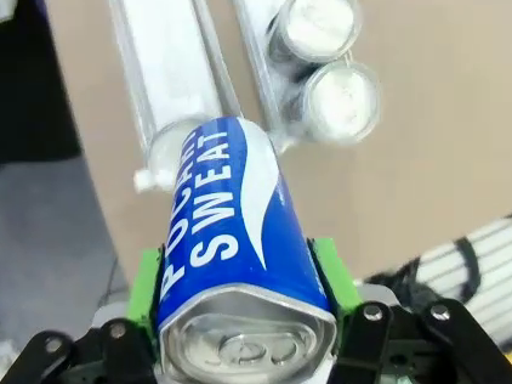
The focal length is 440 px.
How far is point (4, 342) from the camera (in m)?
1.334
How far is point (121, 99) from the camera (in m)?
0.436
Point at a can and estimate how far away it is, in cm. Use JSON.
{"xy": [333, 108], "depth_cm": 29.2}
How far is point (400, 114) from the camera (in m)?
0.438
